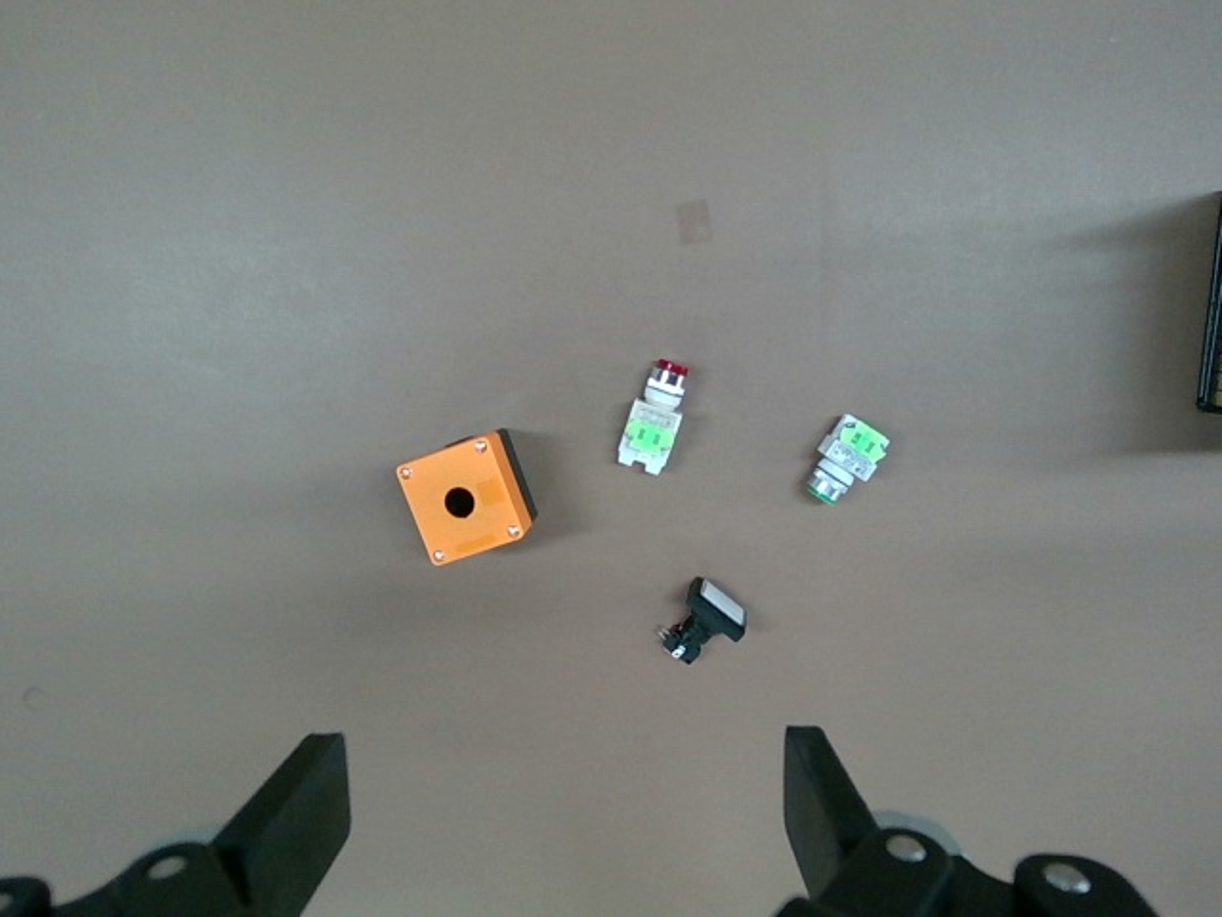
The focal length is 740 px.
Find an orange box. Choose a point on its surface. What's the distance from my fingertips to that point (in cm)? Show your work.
Where the fingertips would meet: at (570, 746), depth ≈ 16.4 cm
Orange box: at (468, 495), depth ≈ 52.6 cm
Forward = object depth - fingertip depth = 52.6 - 16.4 = 36.2 cm
Right of the fingertips ≈ -9.5 cm
Down from the fingertips ≈ -4.2 cm
Distance = √(forward² + right² + down²) = √(36.2² + (-9.5)² + (-4.2)²) = 37.7 cm
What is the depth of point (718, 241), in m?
0.542
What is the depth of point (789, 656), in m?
0.590
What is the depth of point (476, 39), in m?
0.529
